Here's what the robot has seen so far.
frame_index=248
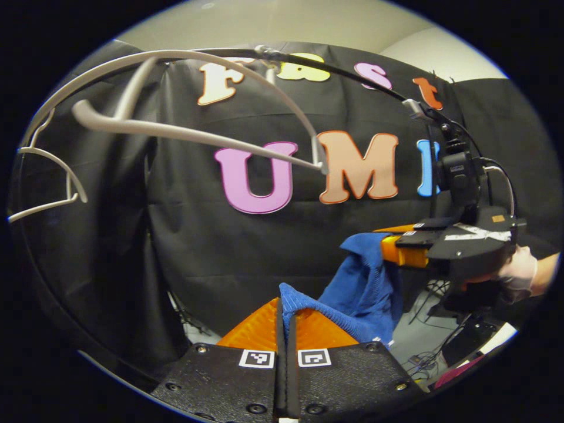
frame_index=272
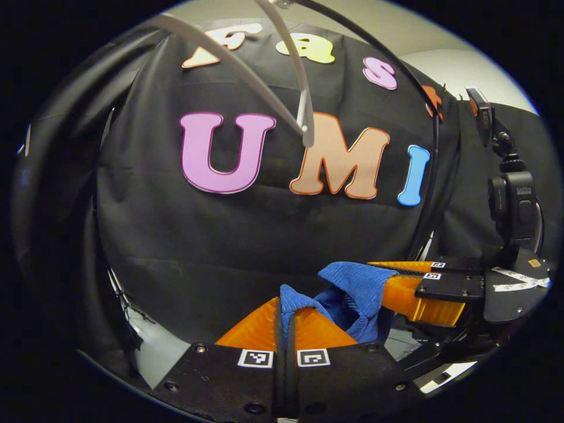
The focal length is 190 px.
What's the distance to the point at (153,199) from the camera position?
Estimated at 51.4 centimetres.

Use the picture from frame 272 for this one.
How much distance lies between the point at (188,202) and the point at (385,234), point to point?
I'd say 71.8 centimetres.

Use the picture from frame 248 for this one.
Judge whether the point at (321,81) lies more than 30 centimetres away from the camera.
yep

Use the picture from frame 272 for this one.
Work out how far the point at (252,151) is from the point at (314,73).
Somewhere around 36.6 centimetres.

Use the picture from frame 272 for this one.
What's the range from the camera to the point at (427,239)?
Depth: 62.3 centimetres.

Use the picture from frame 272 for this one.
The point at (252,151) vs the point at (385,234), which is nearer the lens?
Closer: the point at (252,151)

